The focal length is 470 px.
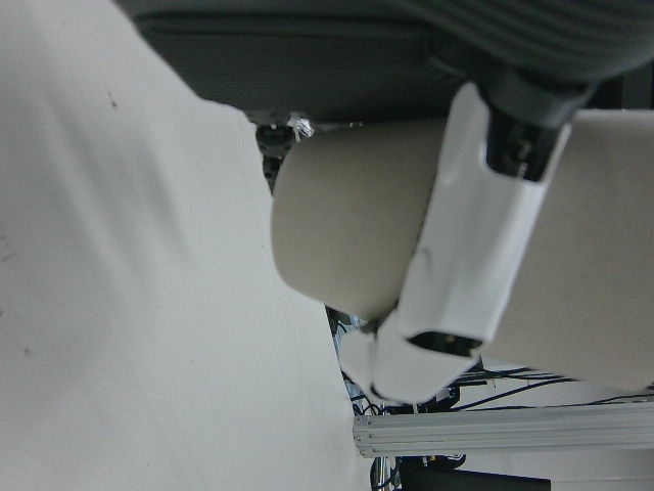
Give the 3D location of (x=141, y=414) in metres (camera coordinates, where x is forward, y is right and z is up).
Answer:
(0.262, -0.104, -0.095)

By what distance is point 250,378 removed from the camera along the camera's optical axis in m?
0.406

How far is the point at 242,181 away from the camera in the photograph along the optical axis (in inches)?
17.50

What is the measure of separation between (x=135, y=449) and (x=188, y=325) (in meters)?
0.087

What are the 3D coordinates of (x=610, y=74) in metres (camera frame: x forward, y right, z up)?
(0.061, 0.037, 0.022)

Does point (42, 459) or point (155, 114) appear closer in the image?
point (42, 459)

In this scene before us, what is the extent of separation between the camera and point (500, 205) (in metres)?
0.075

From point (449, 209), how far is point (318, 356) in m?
0.560

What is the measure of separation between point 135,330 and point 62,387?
0.057 meters

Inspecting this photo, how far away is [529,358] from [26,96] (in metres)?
0.230

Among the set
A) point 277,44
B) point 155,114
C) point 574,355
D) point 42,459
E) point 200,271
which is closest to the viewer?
point 277,44

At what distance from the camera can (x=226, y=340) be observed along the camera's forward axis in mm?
371

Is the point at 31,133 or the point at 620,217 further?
the point at 31,133

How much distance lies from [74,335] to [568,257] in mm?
217

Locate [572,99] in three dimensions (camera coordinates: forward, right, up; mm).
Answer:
(67, 35, 20)

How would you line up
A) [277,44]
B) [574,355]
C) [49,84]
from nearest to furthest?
1. [277,44]
2. [574,355]
3. [49,84]

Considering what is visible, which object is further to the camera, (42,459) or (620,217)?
(42,459)

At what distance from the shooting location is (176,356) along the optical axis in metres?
0.303

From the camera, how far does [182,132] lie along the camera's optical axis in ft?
1.138

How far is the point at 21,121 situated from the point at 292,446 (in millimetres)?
393

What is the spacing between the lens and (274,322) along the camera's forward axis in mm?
478

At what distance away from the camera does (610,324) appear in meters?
0.090

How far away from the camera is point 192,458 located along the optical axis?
30.6 centimetres
